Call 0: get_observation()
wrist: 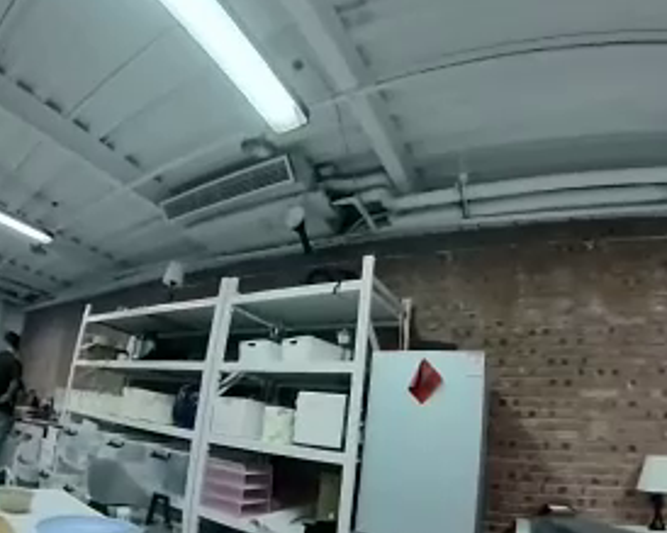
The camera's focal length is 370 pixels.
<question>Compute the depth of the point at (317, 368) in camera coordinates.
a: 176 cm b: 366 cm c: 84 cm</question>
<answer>a</answer>
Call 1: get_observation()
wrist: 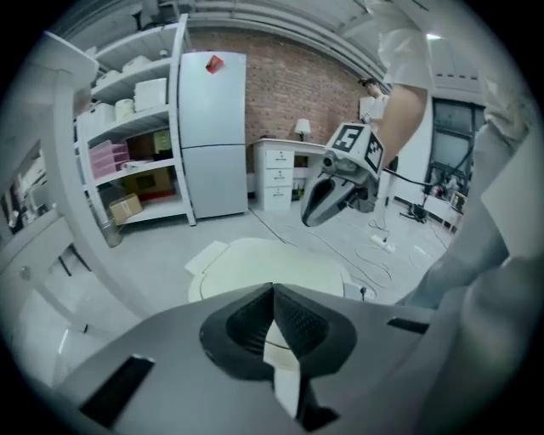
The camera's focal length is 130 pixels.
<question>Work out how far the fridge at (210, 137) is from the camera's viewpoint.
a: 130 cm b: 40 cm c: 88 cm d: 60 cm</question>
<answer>c</answer>
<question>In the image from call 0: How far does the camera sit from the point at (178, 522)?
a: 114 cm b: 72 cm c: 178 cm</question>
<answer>c</answer>
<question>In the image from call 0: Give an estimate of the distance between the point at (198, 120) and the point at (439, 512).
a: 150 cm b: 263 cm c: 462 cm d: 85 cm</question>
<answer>b</answer>
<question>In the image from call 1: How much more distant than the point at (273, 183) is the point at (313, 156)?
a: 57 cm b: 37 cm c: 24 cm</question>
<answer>b</answer>
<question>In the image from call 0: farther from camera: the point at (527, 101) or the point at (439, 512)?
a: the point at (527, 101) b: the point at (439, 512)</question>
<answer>a</answer>
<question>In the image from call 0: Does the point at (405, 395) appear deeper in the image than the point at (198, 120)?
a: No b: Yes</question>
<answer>a</answer>
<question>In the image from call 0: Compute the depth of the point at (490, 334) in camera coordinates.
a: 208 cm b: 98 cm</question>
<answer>a</answer>
